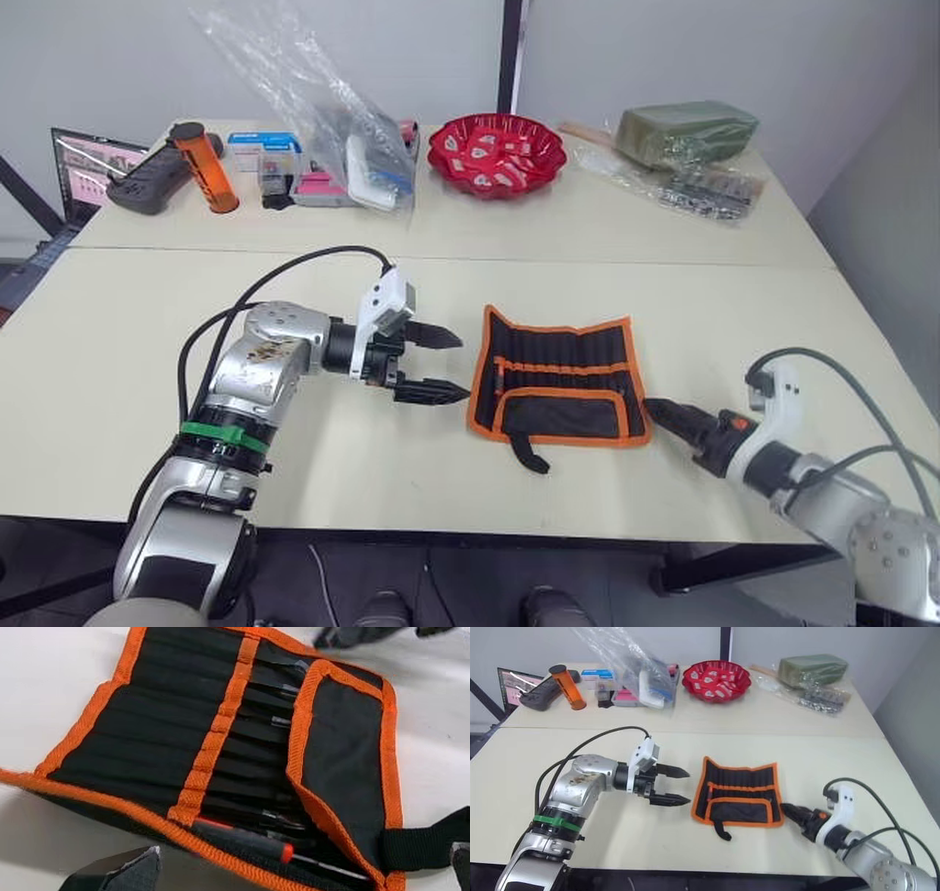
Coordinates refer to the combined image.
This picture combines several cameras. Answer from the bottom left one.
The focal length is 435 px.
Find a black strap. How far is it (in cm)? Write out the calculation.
Pixel: (429, 844)
Edges: (430, 826), (442, 868)
Apparent size = sqrt((442 - 430)**2 + (868 - 826)**2) = 44 px
Physical size ~ 1.9 cm
Distance from the camera = focal length * physical size / apparent size = 435 * 1.9 / 44 = 18.8 cm
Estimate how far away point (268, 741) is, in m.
0.22
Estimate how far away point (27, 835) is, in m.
0.17
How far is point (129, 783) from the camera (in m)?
0.19
